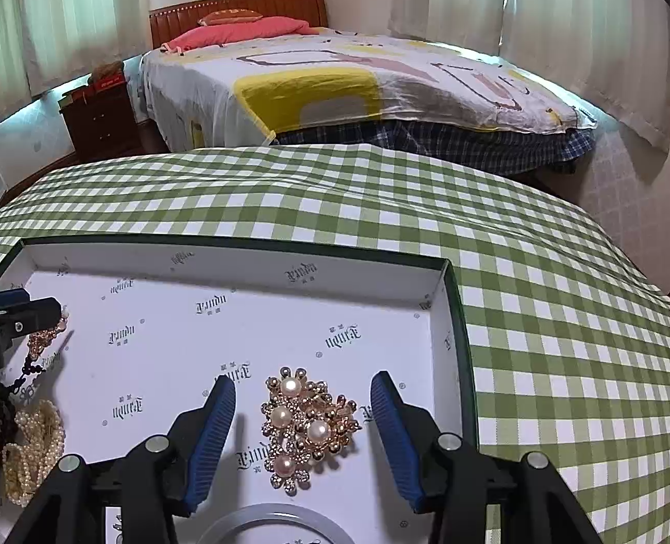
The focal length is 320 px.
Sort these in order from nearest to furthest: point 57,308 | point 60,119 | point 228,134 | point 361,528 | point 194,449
point 194,449 → point 361,528 → point 57,308 → point 228,134 → point 60,119

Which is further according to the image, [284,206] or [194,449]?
[284,206]

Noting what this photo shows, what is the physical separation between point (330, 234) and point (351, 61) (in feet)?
1.496

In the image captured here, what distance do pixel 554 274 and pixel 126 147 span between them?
221.4 centimetres

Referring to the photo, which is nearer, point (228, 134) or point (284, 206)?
point (284, 206)

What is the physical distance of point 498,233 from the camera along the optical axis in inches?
8.89

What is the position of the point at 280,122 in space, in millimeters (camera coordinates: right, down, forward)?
(-67, -199, 380)

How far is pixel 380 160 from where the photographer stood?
1.122 ft

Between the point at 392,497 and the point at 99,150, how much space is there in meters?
2.233

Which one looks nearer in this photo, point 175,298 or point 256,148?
point 175,298

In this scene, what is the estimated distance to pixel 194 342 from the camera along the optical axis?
15.2 cm

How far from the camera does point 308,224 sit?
216 millimetres

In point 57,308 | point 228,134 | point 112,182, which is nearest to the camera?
point 57,308

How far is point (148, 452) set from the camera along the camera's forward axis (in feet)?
0.196

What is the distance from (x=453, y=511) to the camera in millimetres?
46

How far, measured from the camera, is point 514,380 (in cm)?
14.7

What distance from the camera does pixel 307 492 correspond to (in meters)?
0.105

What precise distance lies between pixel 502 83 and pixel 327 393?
41.09 inches

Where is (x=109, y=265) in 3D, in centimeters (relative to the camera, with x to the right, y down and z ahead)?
(-15.6, -0.8, 17.9)

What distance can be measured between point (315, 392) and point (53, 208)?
1.211 ft

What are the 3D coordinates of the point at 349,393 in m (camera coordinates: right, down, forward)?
(0.008, 0.056, 0.138)

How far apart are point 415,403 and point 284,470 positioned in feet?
0.220

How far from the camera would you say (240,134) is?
1.203ft
